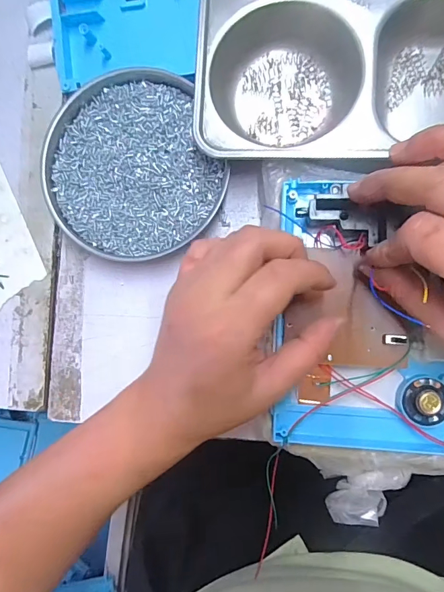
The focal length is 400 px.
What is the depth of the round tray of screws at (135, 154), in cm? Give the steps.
Endpoints: (135, 68), (135, 262)
True size: about 14.3 cm
Size in the image = 262 - 68 = 194 px
Depth = focal length * true size / size in the image = 400 * 14.3 / 194 = 29.5 cm
